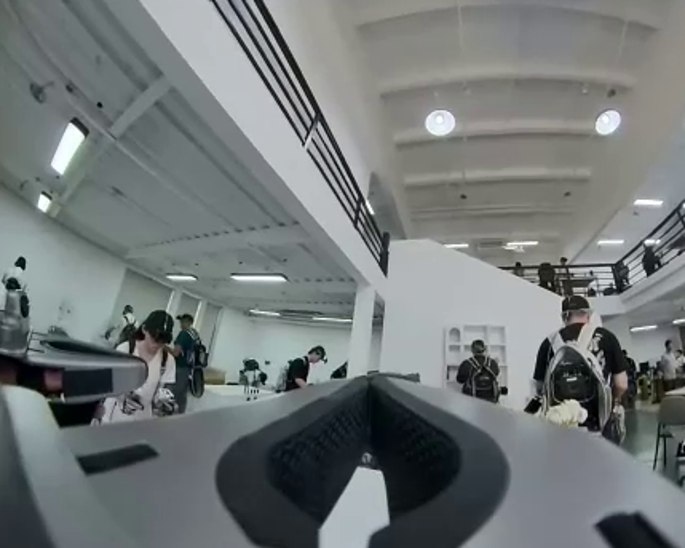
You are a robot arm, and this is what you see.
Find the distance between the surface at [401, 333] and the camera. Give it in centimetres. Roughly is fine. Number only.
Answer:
440
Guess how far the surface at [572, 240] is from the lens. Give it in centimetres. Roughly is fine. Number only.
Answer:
662
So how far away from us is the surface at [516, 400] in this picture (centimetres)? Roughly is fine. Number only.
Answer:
313
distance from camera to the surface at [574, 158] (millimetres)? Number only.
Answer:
4468
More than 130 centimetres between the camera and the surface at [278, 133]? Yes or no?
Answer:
Yes
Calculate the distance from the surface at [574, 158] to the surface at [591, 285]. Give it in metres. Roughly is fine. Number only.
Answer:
3.57
